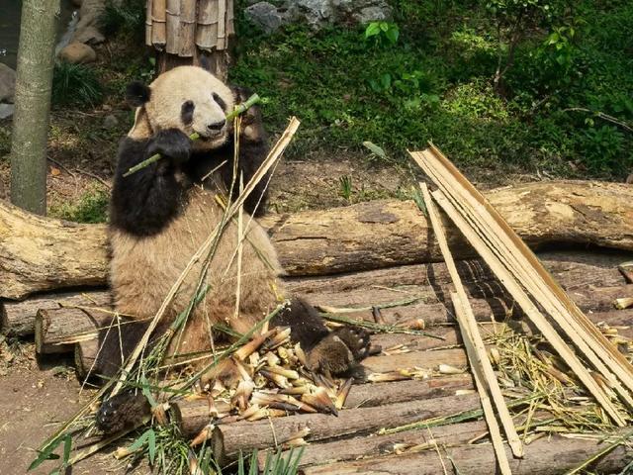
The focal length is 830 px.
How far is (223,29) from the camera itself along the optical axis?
6.52 m

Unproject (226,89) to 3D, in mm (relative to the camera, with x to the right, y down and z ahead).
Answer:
(-588, -972, 5434)

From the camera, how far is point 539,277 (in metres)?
5.35

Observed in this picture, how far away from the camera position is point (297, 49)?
9.66 m

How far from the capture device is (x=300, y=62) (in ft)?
30.8

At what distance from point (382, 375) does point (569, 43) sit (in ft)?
19.7

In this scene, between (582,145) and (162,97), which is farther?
(582,145)

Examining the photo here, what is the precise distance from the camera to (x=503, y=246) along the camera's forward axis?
5.49 meters

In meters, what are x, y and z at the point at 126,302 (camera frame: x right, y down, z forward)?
(-1.19, 0.40, 5.16)

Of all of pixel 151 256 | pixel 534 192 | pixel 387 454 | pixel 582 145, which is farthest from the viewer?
pixel 582 145

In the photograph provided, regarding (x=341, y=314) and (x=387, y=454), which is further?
(x=341, y=314)

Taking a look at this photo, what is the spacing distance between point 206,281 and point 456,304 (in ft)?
5.24

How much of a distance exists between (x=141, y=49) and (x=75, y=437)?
5756mm

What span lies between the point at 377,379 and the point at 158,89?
2.28 meters

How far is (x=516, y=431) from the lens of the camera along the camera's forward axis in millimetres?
4391

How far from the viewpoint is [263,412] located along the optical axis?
4398 millimetres

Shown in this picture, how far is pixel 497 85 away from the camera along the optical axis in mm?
9203

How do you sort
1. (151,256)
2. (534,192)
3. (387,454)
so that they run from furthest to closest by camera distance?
(534,192)
(151,256)
(387,454)

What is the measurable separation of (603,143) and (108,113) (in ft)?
16.8

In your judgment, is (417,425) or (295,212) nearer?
(417,425)

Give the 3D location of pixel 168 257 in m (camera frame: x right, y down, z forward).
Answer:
(-0.91, 0.13, 5.11)

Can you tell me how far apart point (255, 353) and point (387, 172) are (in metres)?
3.49

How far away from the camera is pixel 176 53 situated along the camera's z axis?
6469mm
